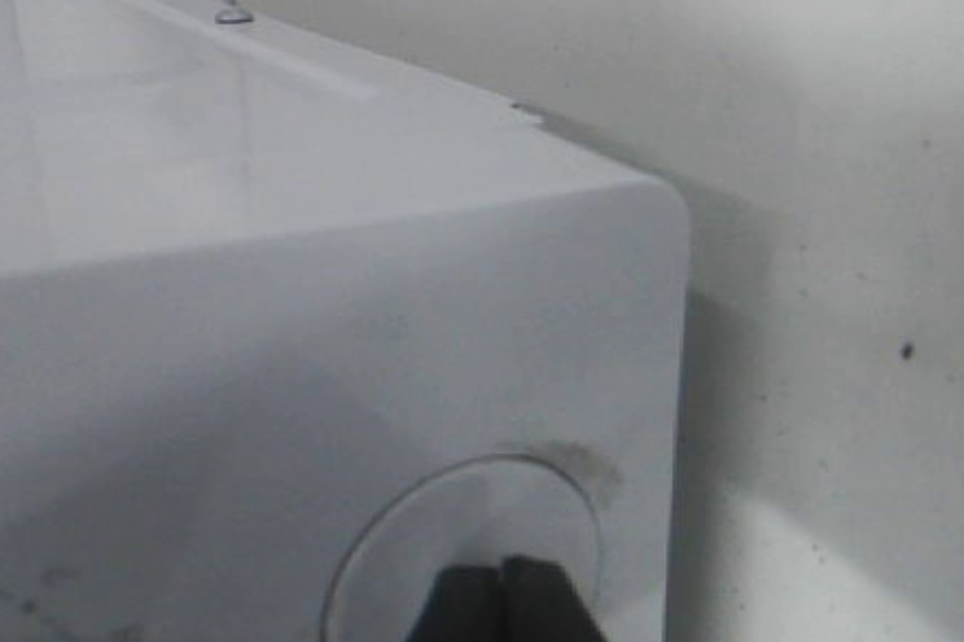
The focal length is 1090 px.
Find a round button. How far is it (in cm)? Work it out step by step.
Location: (432, 537)
Edge pixels: (323, 625), (590, 503)
Span in the image = √((590 − 323)² + (625 − 503)²) = 294 px
Actual span ≈ 3.4 cm
Distance from the camera = focal length × actual span / span in the image = 1090 × 3.4 / 294 = 12.6 cm
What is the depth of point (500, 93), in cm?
19.8
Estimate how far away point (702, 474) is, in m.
0.16
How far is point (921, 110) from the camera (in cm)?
11.7
